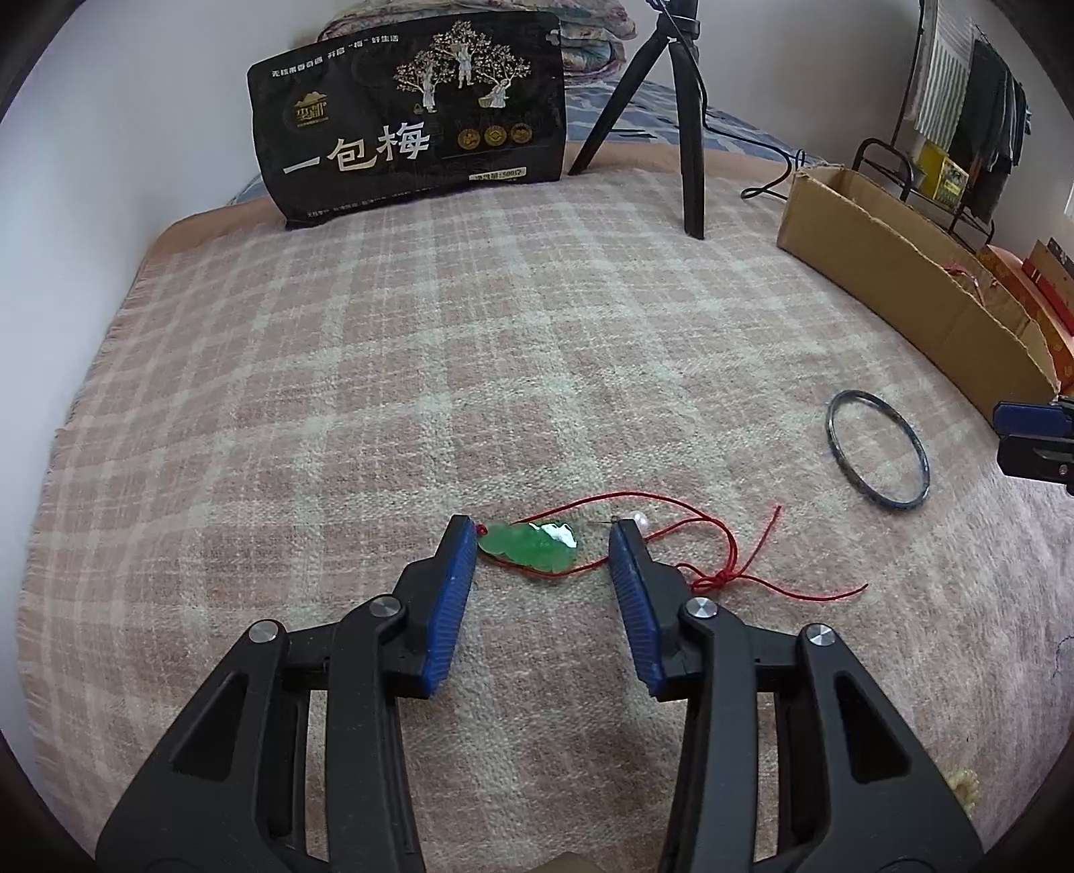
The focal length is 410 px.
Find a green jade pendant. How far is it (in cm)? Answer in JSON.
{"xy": [538, 546], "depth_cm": 12.4}
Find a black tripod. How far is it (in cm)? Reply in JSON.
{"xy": [695, 201], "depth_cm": 25.1}
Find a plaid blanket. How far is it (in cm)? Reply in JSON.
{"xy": [288, 410], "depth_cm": 15.1}
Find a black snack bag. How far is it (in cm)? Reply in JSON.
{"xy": [363, 119], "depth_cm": 21.5}
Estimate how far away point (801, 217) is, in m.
0.22
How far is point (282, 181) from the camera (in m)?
0.22
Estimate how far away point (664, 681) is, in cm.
6.3
